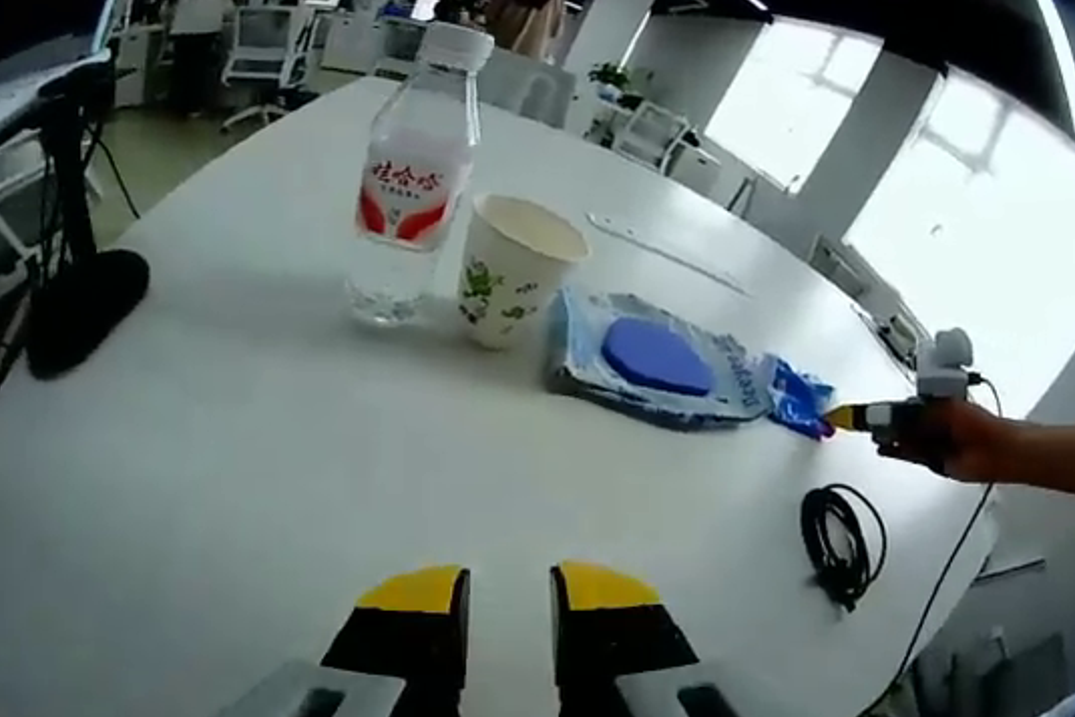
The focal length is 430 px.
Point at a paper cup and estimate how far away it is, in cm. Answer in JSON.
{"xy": [515, 266], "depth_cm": 22.1}
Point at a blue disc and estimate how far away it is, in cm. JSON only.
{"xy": [650, 356], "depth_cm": 31.0}
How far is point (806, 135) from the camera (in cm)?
245.1
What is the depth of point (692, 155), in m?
2.872
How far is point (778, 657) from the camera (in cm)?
18.0
